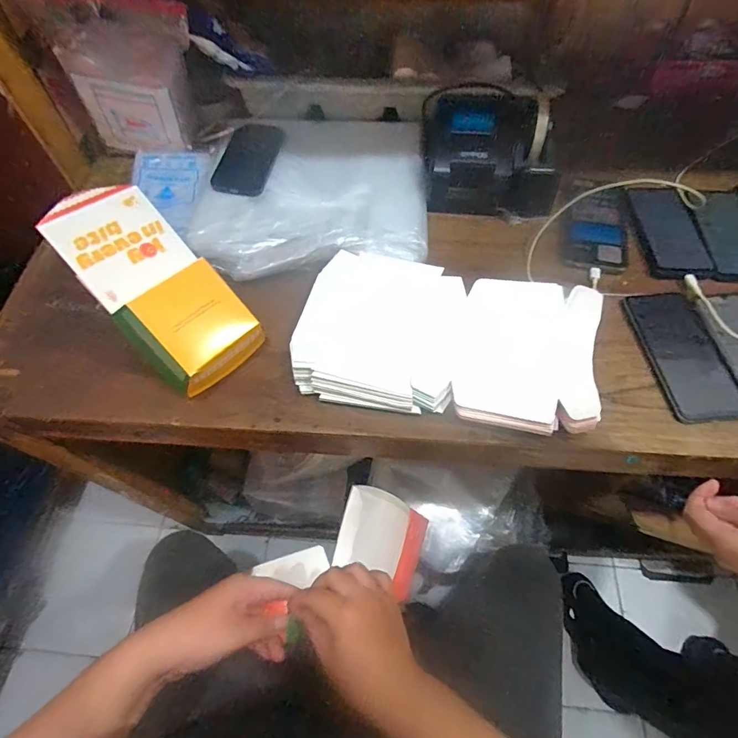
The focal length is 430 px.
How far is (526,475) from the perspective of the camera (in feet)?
2.68

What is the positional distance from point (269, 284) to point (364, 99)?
34.0cm

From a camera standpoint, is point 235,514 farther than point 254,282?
Yes

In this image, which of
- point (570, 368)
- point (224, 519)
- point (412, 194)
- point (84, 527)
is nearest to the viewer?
point (570, 368)

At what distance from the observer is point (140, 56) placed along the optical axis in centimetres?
53.2

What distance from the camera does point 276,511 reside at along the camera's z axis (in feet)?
3.21

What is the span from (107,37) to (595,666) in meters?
1.35

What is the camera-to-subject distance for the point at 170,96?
574 millimetres

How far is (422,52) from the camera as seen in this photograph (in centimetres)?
61.6

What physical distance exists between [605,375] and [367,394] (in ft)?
0.87

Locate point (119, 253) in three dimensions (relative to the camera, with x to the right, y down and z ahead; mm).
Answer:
(-260, -120, 445)

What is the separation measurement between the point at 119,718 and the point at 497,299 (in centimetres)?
51.5

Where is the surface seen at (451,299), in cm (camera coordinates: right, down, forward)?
(9.7, -8.3, 50.6)

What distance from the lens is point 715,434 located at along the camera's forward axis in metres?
0.43

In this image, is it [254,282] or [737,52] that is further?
[737,52]

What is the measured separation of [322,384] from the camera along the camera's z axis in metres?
0.45

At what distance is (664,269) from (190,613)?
24.87 inches

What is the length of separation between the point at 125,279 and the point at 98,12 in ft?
1.05

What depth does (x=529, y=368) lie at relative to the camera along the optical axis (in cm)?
45.7

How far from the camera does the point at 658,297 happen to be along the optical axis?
0.51 meters

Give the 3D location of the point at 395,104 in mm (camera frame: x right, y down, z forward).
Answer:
(40, -401, 646)

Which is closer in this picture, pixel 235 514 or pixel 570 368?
pixel 570 368

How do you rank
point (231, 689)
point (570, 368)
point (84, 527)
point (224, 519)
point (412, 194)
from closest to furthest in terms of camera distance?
point (231, 689)
point (570, 368)
point (412, 194)
point (224, 519)
point (84, 527)
